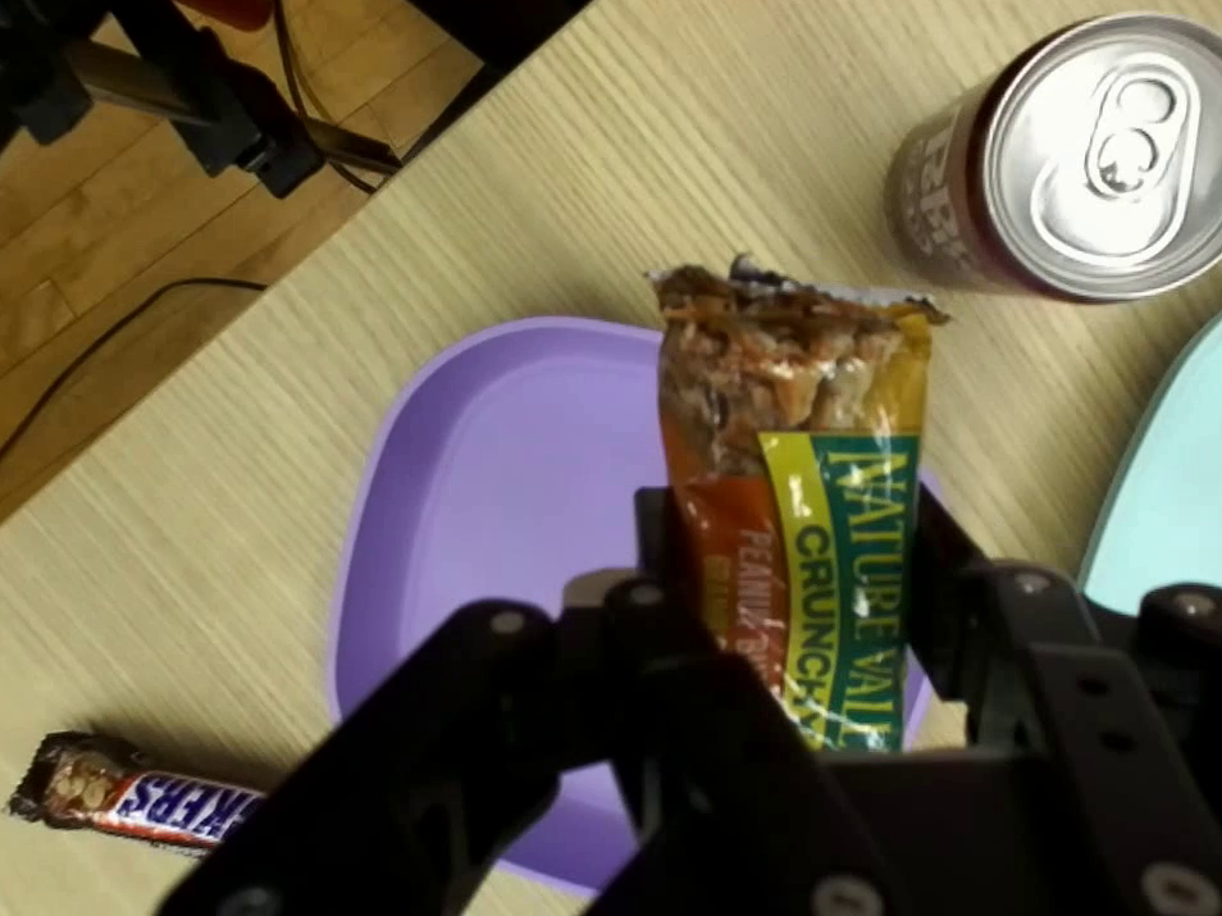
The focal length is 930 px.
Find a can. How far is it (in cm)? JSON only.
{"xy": [1080, 181], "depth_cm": 18.3}
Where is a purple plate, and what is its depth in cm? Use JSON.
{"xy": [516, 452], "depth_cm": 31.0}
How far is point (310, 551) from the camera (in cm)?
32.8
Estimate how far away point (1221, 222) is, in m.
0.182
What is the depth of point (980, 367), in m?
0.292
